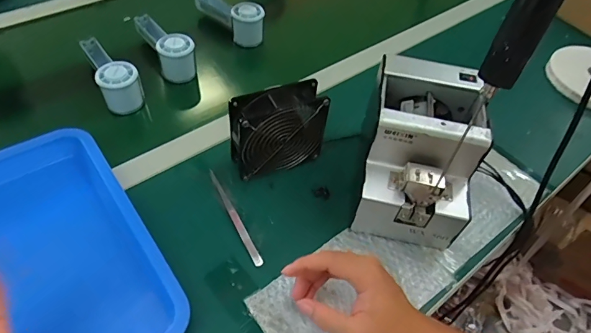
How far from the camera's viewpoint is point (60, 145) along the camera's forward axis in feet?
1.788

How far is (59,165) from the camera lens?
1.752 ft

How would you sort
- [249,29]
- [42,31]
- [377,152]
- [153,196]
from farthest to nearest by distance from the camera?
[42,31] → [249,29] → [153,196] → [377,152]

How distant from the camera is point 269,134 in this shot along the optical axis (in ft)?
1.681

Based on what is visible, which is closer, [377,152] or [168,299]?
[168,299]

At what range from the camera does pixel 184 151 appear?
2.002 feet

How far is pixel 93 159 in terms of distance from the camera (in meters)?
0.529

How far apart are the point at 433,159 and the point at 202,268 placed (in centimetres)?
29.4

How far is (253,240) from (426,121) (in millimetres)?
242

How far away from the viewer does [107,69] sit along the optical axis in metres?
0.599

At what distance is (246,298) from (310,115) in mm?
232

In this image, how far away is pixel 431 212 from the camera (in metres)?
0.471

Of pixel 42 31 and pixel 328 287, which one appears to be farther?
pixel 42 31

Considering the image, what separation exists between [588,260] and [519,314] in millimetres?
246

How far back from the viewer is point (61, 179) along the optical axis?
20.71 inches

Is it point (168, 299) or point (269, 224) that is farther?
point (269, 224)

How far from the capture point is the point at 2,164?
523 mm

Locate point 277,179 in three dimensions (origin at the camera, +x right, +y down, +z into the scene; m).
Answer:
(-0.024, 0.018, 0.564)

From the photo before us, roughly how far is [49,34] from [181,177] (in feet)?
3.138

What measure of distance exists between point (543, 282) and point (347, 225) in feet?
3.489

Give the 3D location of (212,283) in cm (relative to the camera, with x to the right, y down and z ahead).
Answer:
(-9.4, 13.2, 47.3)

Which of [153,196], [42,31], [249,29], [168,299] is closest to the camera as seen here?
[168,299]

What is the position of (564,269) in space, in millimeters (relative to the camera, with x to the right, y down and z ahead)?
(786, 302, 1223)
